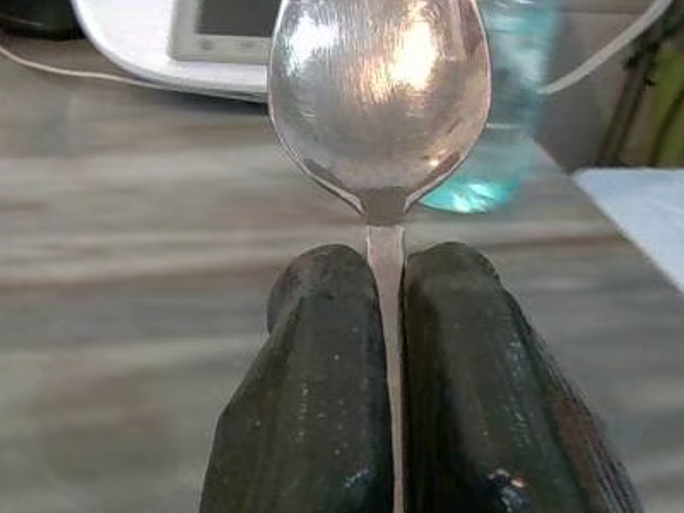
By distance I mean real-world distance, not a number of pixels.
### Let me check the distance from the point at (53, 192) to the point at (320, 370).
~30.2 cm

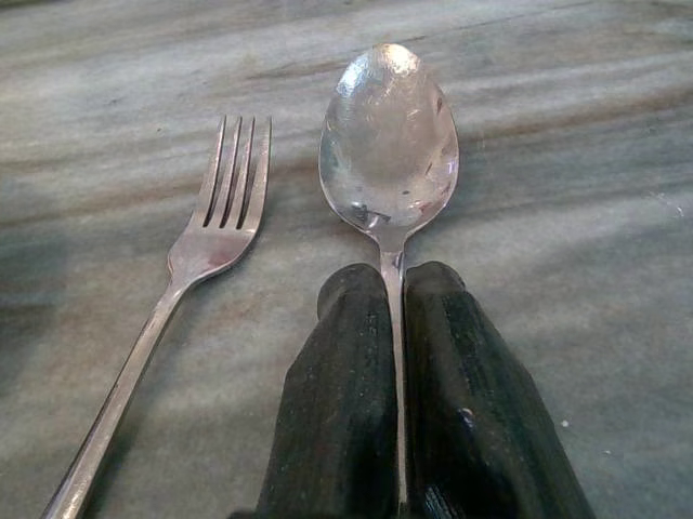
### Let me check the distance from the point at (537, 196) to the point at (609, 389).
~5.6 cm

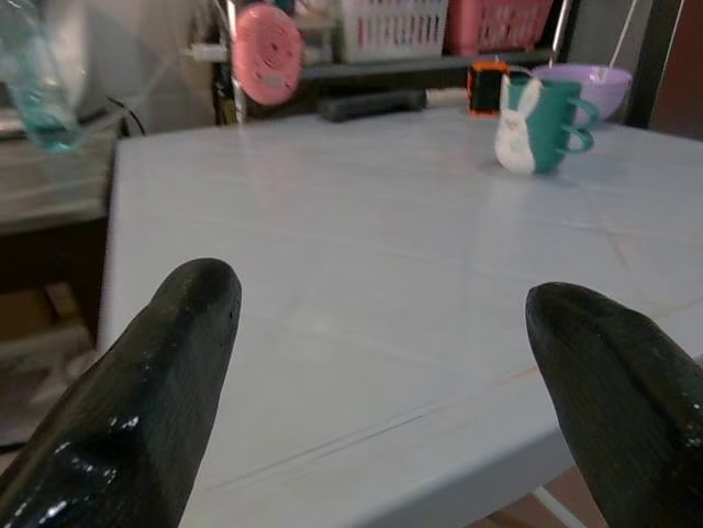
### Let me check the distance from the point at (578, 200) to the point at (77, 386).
~44.3 cm

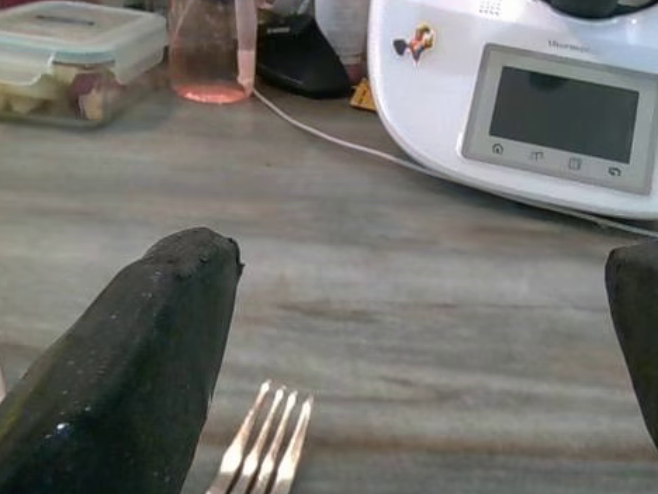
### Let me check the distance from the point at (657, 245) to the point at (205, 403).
~7.7 cm

